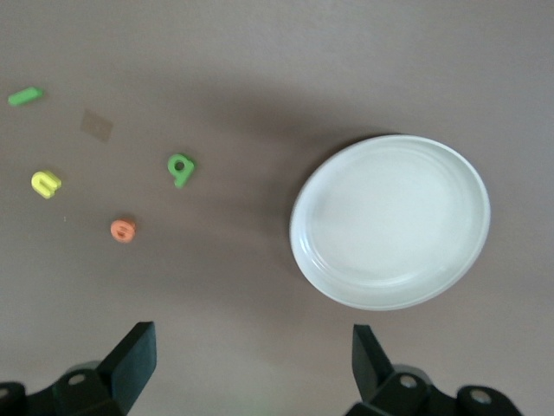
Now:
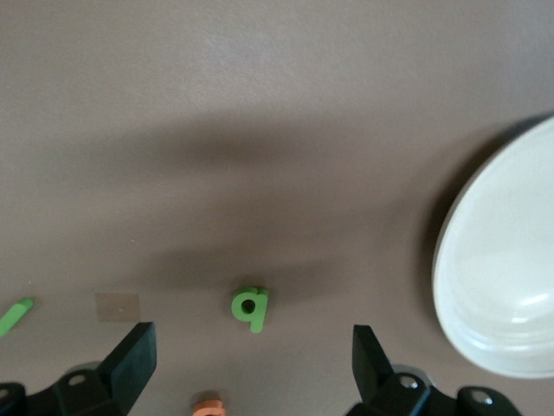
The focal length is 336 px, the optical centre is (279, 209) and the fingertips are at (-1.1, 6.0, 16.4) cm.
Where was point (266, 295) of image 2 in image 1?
[193, 165]
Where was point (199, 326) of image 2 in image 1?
[143, 164]
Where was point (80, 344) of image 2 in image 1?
[61, 138]
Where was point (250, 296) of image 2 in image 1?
[183, 160]
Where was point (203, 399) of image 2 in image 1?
[124, 217]
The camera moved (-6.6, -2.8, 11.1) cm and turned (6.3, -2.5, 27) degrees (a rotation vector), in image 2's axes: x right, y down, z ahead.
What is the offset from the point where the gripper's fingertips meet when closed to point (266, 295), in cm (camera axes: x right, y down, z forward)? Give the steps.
Match in image 1: (193, 165)
Lens distortion: small
Without the rotation = (193, 165) rotated by (-6.3, 2.5, -27) degrees = (206, 241)
Parallax in x = 206 - 266 = -60 px
Pixels from centre = 206 - 279 = -73 px
Depth = (focal length * move right - pixels from centre * move ahead) / parallax = (336 * (-6.6) - (-73) * 11.1) / (-60) = (-2217.6 - (-810.3)) / (-60) = -1407.3 / (-60) = 23.5 cm
Right of the camera = (x - centre x) * depth / focal length = (266 - 279) * 23.5 / 336 = -0.9 cm
Down from the camera = (y - centre y) * depth / focal length = (295 - 209) * 23.5 / 336 = 6.0 cm
Offset = (right, down, depth) - fingertips = (-0.9, 6.0, 23.5) - (-1.1, 6.0, 16.4) = (0.2, 0.0, 7.1) cm
Between the fingers? no
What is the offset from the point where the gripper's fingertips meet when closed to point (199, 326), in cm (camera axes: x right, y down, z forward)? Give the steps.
Match in image 1: (143, 164)
Lens distortion: small
Without the rotation = (143, 164) rotated by (-6.3, 2.5, -27) degrees = (162, 262)
Parallax in y = 262 - 326 = -64 px
Pixels from centre = 262 - 209 = 53 px
Depth = (focal length * move down - pixels from centre * move ahead) / parallax = (336 * (-2.8) - 53 * 11.1) / (-64) = (-940.8 - 588.3) / (-64) = -1529.1 / (-64) = 23.9 cm
Right of the camera = (x - centre x) * depth / focal length = (199 - 279) * 23.9 / 336 = -5.7 cm
Down from the camera = (y - centre y) * depth / focal length = (326 - 209) * 23.9 / 336 = 8.3 cm
Offset = (right, down, depth) - fingertips = (-5.7, 8.3, 23.9) - (-1.1, 6.0, 16.4) = (-4.6, 2.3, 7.5) cm
Between the fingers? no
